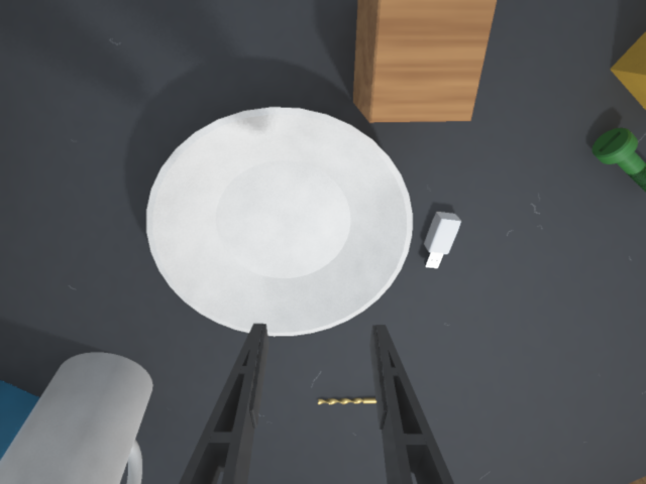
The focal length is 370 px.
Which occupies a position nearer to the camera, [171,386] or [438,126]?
[438,126]

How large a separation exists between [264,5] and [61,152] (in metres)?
0.13

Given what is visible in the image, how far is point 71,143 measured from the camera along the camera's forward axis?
18.7cm

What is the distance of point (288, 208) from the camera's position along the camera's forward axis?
21.2cm

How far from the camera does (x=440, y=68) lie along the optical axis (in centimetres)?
14.3

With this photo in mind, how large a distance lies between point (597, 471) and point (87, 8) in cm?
63.3

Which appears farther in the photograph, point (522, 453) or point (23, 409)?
point (522, 453)

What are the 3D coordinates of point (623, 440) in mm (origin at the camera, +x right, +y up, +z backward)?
(330, -218, -402)

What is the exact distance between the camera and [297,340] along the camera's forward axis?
275 millimetres

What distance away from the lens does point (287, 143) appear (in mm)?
186

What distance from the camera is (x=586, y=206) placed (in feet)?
0.77

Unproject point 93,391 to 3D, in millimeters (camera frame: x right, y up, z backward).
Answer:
(-150, -98, -238)

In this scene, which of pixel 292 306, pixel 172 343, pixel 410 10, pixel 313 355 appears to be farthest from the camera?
pixel 313 355

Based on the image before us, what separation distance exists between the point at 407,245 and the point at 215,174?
0.369ft

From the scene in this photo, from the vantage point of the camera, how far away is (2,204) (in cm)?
20.0

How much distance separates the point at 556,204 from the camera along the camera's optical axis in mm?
233

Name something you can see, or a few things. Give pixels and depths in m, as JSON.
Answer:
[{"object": "bolt", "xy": [621, 153], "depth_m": 0.198}, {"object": "mug", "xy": [83, 426], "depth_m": 0.220}, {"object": "block", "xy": [420, 58], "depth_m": 0.140}, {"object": "plate", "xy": [279, 221], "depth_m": 0.216}, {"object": "plug", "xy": [440, 237], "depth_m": 0.225}]

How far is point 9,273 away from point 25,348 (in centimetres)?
6.6
